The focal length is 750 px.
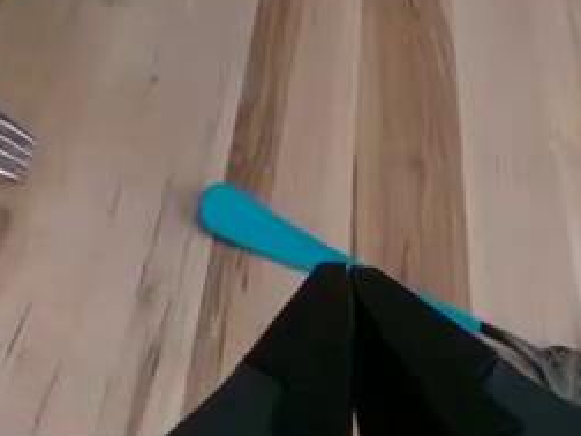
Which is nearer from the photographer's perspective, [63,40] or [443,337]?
[443,337]

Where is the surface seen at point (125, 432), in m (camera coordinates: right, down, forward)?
(-0.042, 0.054, 0.194)

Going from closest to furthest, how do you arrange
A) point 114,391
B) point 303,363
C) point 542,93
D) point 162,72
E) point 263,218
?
point 303,363 < point 114,391 < point 263,218 < point 162,72 < point 542,93

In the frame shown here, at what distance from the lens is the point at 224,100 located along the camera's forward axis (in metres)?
0.263

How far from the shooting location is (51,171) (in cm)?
22.6

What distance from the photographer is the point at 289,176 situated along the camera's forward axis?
0.255 metres

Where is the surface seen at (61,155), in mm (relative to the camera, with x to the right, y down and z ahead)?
(-71, -19, 230)

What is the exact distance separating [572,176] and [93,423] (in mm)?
209

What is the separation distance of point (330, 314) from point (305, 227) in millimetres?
159

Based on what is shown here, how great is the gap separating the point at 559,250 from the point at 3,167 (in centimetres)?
19.4

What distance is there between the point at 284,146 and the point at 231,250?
4.8 centimetres

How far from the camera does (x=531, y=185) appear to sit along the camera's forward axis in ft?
0.956

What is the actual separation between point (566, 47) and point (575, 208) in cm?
9.9

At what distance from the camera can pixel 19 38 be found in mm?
249

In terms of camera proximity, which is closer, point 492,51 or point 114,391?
point 114,391

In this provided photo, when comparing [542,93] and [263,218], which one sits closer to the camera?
[263,218]

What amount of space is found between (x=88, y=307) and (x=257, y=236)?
0.182ft

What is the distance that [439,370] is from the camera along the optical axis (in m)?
0.074

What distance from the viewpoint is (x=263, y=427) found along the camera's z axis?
0.062m

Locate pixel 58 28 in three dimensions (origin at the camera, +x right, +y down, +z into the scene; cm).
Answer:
(-8.1, -6.6, 25.6)

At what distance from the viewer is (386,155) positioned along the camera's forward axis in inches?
10.79

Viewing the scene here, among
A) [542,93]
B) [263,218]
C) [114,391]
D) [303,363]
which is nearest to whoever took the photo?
[303,363]

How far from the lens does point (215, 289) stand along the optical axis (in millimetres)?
223
